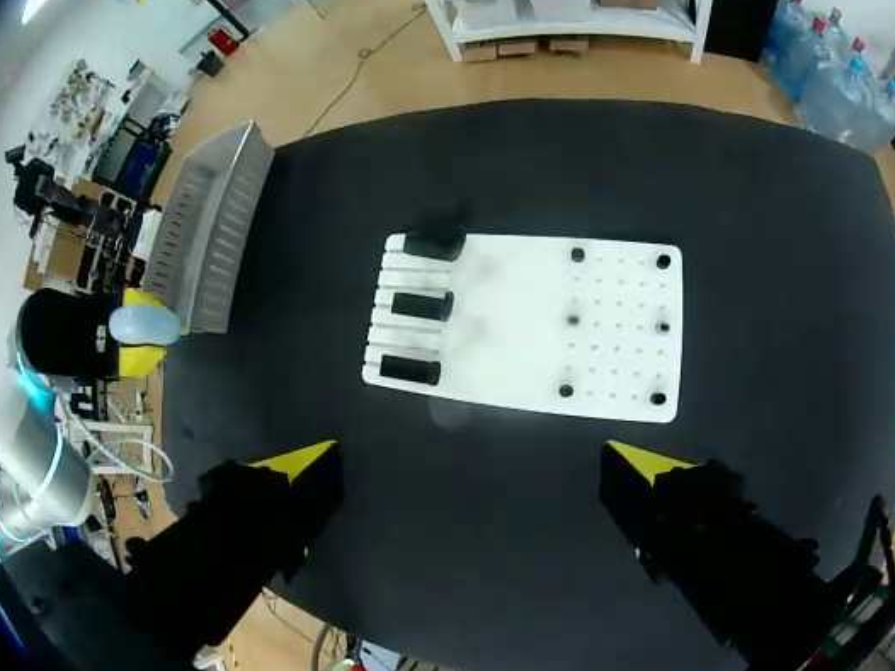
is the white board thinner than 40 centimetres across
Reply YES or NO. YES
